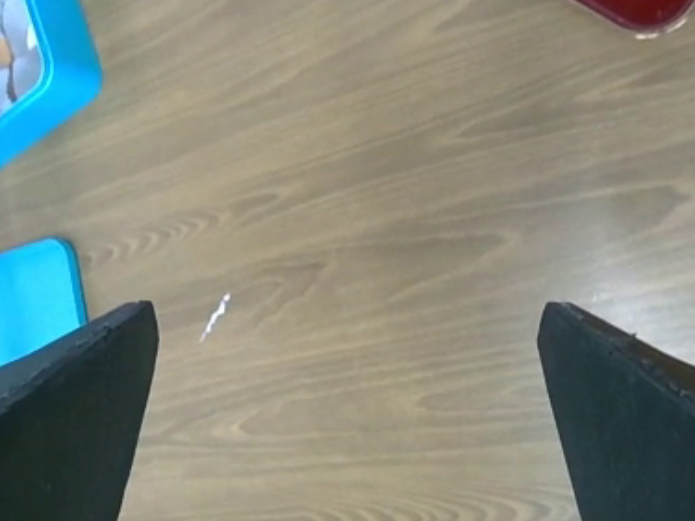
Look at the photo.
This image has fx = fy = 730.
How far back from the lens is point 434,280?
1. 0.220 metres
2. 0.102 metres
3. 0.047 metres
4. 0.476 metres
4. 0.476 metres
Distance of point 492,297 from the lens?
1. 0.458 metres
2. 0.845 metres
1. 0.458 metres
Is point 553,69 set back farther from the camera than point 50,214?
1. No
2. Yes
1. No
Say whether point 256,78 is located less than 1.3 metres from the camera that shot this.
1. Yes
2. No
1. Yes
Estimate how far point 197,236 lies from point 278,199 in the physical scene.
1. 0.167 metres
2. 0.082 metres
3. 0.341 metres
2. 0.082 metres
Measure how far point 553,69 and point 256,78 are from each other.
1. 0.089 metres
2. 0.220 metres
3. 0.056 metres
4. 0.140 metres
2. 0.220 metres
